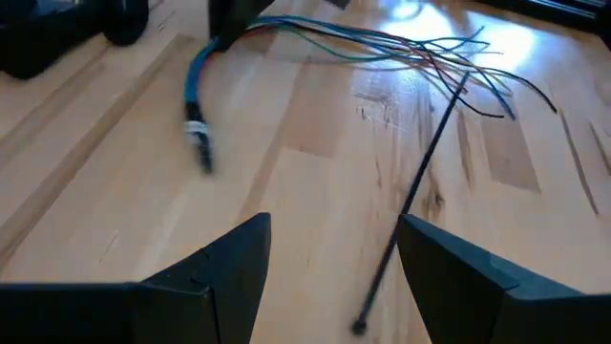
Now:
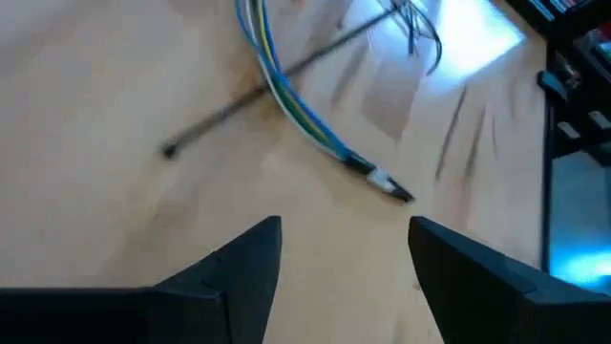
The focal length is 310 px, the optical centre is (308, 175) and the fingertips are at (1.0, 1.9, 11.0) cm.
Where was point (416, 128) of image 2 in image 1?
[547, 172]
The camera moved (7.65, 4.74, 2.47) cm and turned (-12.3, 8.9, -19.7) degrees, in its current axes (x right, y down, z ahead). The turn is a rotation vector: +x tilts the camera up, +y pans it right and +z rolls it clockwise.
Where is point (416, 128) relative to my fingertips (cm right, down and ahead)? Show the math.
Match in image 1: (547, 172)
Lens distortion: small
Corrected for the turn = (547, 172) rotated by (12.3, -8.9, 19.7) degrees = (478, 175)
Shift in x = 478 - 416 = 62 px
Pixels from centre = 478 - 308 = 170 px
Depth = (focal length * move right - pixels from centre * move ahead) / shift = (310 * 7.65 - 170 * 2.47) / 62 = (2371.5 - 419.9) / 62 = 1951.6 / 62 = 31.5 cm
Right of the camera = (x - centre x) * depth / focal length = (416 - 308) * 31.5 / 310 = 11.0 cm
Down from the camera = (y - centre y) * depth / focal length = (128 - 175) * 31.5 / 310 = -4.8 cm
From the fingertips = (right, down, depth) - fingertips = (11.0, -4.8, 31.5) - (1.0, 1.9, 11.0) = (10.0, -6.7, 20.5) cm
If I closed now, would that point be between the fingertips? no
